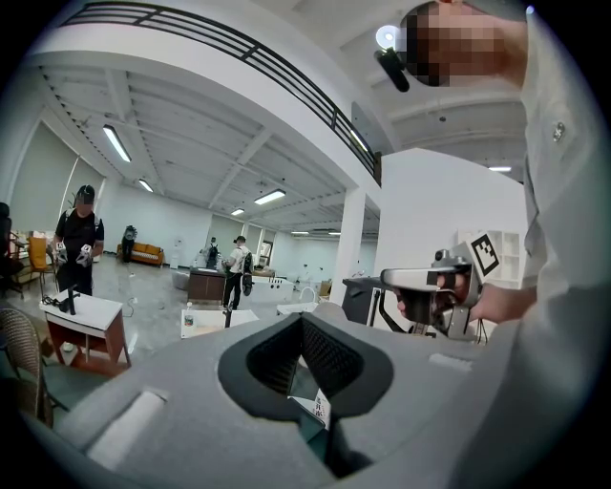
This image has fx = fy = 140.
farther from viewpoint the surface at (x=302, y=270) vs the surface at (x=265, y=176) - The surface at (x=302, y=270)
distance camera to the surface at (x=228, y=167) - 2.5 m
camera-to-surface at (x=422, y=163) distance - 2.2 m
